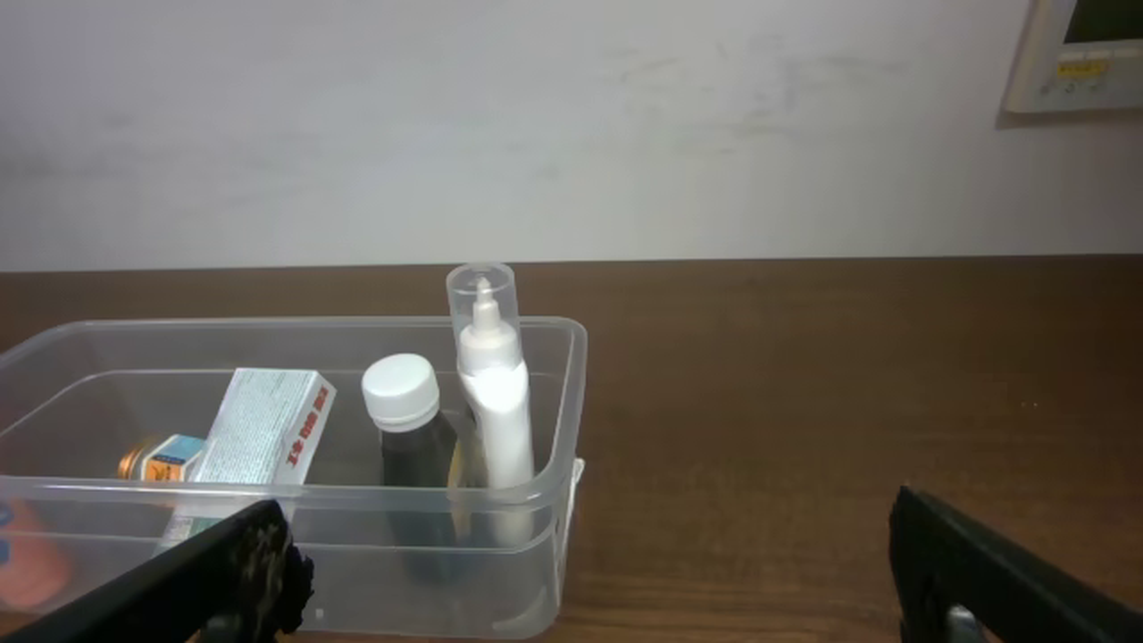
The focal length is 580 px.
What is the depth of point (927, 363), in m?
0.427
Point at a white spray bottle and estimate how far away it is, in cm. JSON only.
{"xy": [483, 283], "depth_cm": 25.9}
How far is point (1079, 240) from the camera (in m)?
0.574
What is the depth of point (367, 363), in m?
0.338
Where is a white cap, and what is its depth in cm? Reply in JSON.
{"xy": [399, 381], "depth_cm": 24.3}
